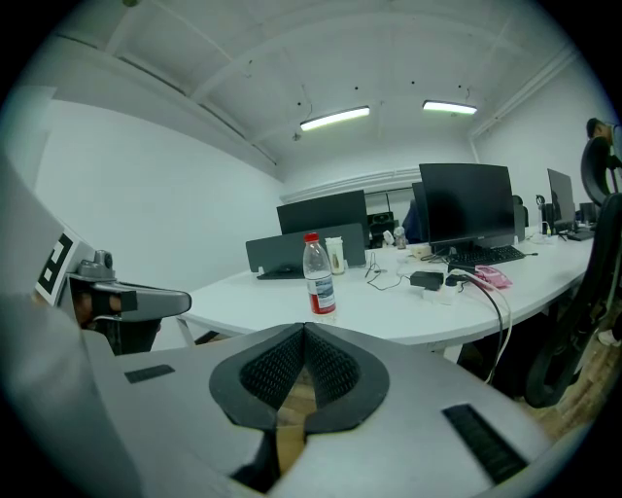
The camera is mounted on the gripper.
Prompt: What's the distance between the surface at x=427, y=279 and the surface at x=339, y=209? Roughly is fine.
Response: 69 cm

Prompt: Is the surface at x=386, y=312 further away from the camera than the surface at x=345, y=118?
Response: nope

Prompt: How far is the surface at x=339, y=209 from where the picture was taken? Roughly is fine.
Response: 92 cm

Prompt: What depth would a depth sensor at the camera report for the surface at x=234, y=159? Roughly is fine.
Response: 208 cm

